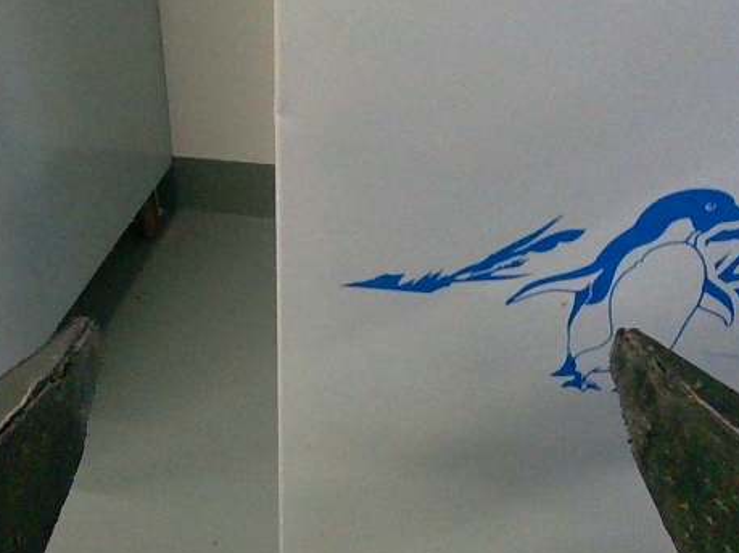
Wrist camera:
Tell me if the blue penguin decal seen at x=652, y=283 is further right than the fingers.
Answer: yes
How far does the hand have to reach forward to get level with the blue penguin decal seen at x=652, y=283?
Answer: approx. 16.2cm
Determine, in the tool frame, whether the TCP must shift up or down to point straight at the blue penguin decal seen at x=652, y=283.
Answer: down
